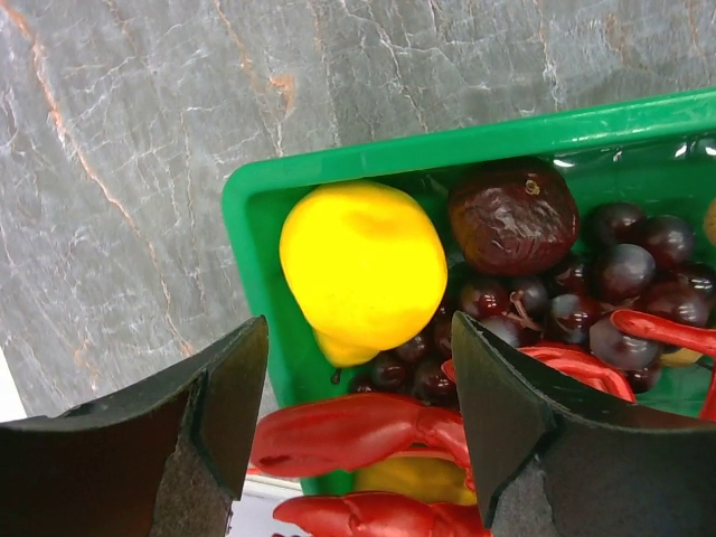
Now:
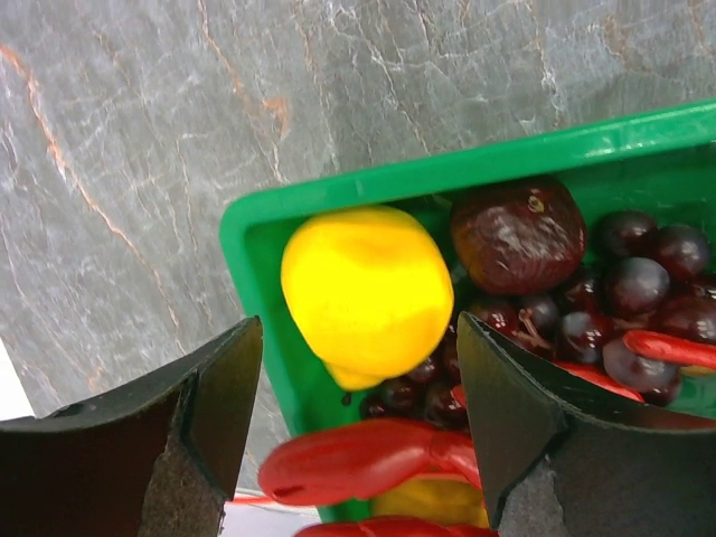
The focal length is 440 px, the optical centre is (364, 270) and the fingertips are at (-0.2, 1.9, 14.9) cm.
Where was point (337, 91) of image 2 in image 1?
[344, 71]
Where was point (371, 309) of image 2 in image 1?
[367, 281]
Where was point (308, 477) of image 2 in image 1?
[295, 446]
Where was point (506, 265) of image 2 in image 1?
[501, 244]
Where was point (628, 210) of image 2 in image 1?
[619, 202]
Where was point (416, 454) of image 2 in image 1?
[403, 428]
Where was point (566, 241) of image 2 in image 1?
[559, 224]
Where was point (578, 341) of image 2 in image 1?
[566, 323]
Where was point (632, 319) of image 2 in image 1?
[618, 303]
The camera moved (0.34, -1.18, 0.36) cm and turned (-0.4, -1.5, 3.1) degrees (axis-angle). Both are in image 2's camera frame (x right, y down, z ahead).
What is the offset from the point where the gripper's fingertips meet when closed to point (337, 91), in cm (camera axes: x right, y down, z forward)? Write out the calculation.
In image 1: (344, 71)
Lens distortion: small
Corrected for the turn = (344, 71) rotated by (0.4, 1.5, -3.1) degrees = (345, 69)
Shift in y = 69 − 91 = -22 px
Pixels from centre = 69 − 270 = -201 px
Depth = (focal length × move down − pixels from centre × move ahead) ÷ shift = (440 × (-1.18) − (-201) × 0.36) ÷ (-22) = (-519.2 − (-72.36)) ÷ (-22) = -446.84 ÷ (-22) = 20.3 cm
Right of the camera = (x − centre x) × depth ÷ focal length = (337 − 364) × 20.3 ÷ 440 = -1.2 cm
Down from the camera = (y − centre y) × depth ÷ focal length = (91 − 270) × 20.3 ÷ 440 = -8.3 cm
From the fingertips = (right, down, depth) − fingertips = (-1.2, -8.3, 20.3) − (-0.2, 1.9, 14.9) = (-1.0, -10.2, 5.4) cm
Between the fingers? no
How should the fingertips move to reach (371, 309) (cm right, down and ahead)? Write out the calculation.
In image 1: (367, 281)
Lens distortion: small
Corrected for the turn = (367, 281) rotated by (0.4, 1.5, -3.1) degrees = (379, 277)
Shift in y = 277 − 309 = -32 px
Pixels from centre = 277 − 270 = 7 px
Depth = (focal length × move down − pixels from centre × move ahead) ÷ shift = (440 × (-1.18) − 7 × 0.36) ÷ (-32) = (-519.2 − 2.52) ÷ (-32) = -521.72 ÷ (-32) = 16.3 cm
Right of the camera = (x − centre x) × depth ÷ focal length = (371 − 364) × 16.3 ÷ 440 = 0.3 cm
Down from the camera = (y − centre y) × depth ÷ focal length = (309 − 270) × 16.3 ÷ 440 = 1.4 cm
From the fingertips = (right, down, depth) − fingertips = (0.3, 1.4, 16.3) − (-0.2, 1.9, 14.9) = (0.5, -0.5, 1.4) cm
Between the fingers? maybe
